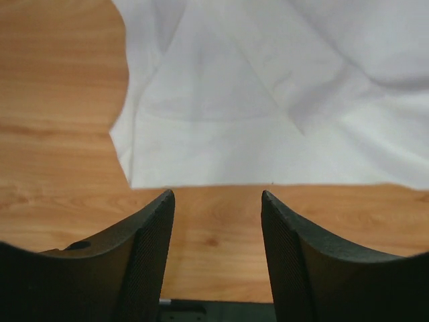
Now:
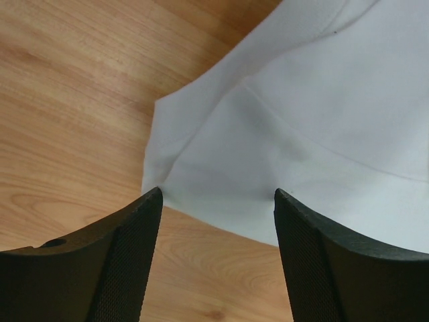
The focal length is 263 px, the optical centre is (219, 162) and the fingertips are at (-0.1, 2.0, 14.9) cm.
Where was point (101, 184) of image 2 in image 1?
[107, 180]
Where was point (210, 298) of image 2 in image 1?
[205, 230]
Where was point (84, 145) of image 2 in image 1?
[91, 163]
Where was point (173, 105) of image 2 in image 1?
[117, 131]
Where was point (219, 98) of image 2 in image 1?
[134, 121]
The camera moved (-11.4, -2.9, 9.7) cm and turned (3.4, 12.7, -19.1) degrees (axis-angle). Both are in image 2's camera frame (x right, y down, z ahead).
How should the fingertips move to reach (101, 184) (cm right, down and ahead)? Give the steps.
Same point in image 1: (107, 180)
Lens distortion: small
With the camera's turn undone = (107, 180) rotated by (-3.4, -12.7, 19.1) degrees = (28, 146)
Disparity in x = 28 - 101 = -73 px
Pixels from centre = 28 - 219 = -191 px
Depth = (focal length · move right - pixels from centre · move ahead) / disparity = (263 · (-11.4) - (-191) · 9.7) / (-73) = (-2998.2 - (-1852.7)) / (-73) = -1145.5 / (-73) = 15.7 cm
Right of the camera = (x - centre x) · depth / focal length = (101 - 219) · 15.7 / 263 = -7.0 cm
Down from the camera = (y - centre y) · depth / focal length = (184 - 162) · 15.7 / 263 = 1.3 cm
Offset = (right, down, depth) - fingertips = (-7.0, 1.3, 15.7) - (-0.1, 2.0, 14.9) = (-6.9, -0.7, 0.8) cm
Would the fingertips close on that exact spot? no
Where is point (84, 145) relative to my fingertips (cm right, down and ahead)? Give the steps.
Same point in image 1: (91, 163)
Lens distortion: small
With the camera's turn undone = (91, 163) rotated by (-3.4, -12.7, 19.1) degrees = (16, 121)
Disparity in x = 16 - 84 = -68 px
Pixels from centre = 16 - 219 = -203 px
Depth = (focal length · move right - pixels from centre · move ahead) / disparity = (263 · (-11.4) - (-203) · 9.7) / (-68) = (-2998.2 - (-1969.1)) / (-68) = -1029.1 / (-68) = 15.1 cm
Right of the camera = (x - centre x) · depth / focal length = (84 - 219) · 15.1 / 263 = -7.8 cm
Down from the camera = (y - centre y) · depth / focal length = (145 - 162) · 15.1 / 263 = -1.0 cm
Offset = (right, down, depth) - fingertips = (-7.8, -1.0, 15.1) - (-0.1, 2.0, 14.9) = (-7.7, -3.0, 0.2) cm
Would the fingertips close on that exact spot? no
